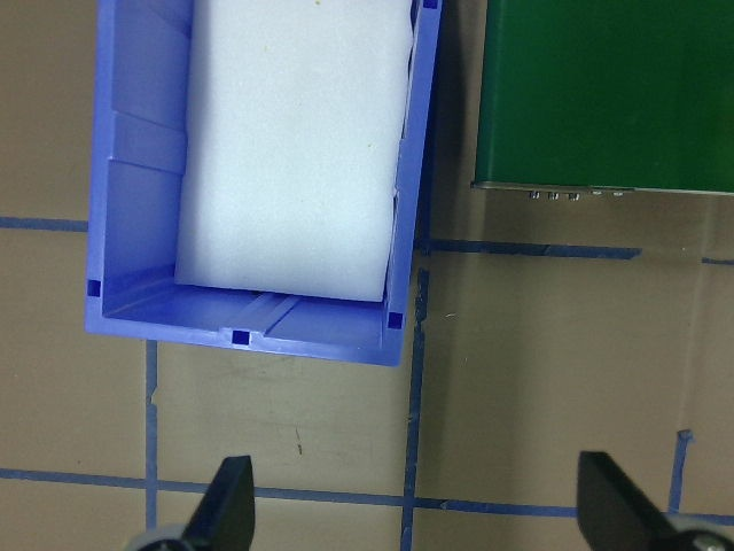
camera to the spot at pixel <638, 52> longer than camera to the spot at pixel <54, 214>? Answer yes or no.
No.

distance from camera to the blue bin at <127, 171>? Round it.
35 centimeters.

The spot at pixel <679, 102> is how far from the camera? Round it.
37 centimeters.

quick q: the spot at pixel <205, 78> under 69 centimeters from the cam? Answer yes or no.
Yes.

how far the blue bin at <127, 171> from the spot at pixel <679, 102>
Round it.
38 centimeters.

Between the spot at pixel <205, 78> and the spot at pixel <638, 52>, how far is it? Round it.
32 centimeters.

